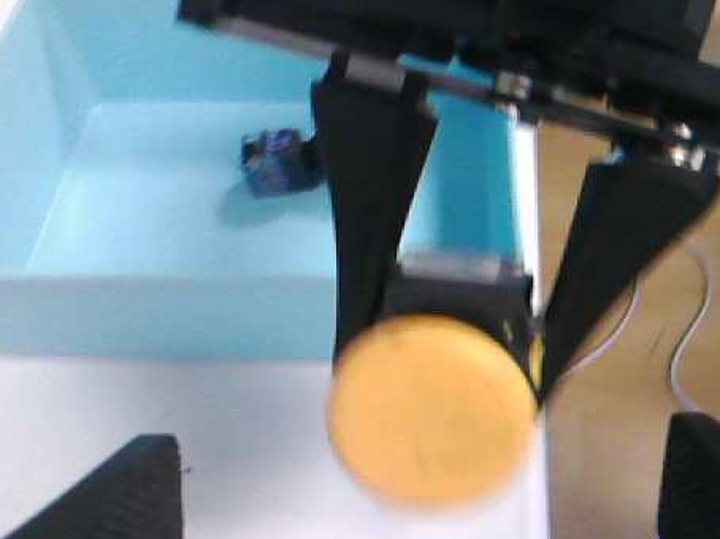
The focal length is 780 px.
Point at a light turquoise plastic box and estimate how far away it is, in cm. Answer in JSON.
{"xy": [103, 229], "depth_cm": 49.0}
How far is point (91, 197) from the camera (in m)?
0.50
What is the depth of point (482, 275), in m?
0.18
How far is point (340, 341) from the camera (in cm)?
18.9
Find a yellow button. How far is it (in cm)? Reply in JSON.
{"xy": [432, 408], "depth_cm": 15.8}
